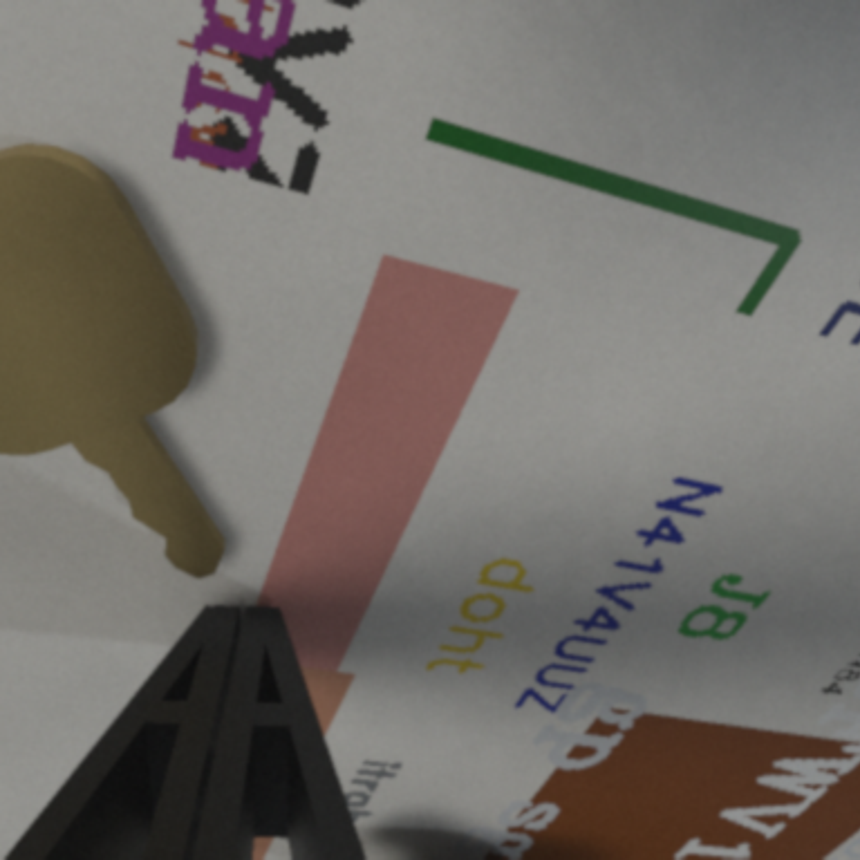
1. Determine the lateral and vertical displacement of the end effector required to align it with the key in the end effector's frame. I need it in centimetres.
Go 1.6 cm to the left and 4.5 cm up.
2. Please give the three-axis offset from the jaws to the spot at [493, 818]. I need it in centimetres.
Travel 3.9 cm to the right, 5.1 cm down and 1.7 cm forward.
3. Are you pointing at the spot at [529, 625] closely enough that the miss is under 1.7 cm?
nope
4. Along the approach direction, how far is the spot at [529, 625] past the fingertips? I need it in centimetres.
Still 0.5 cm.
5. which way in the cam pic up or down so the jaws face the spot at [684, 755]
Nudge it down.
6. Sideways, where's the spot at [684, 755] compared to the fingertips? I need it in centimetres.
6.8 cm to the right, approximately.
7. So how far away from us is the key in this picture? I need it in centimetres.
About 7.7 cm.
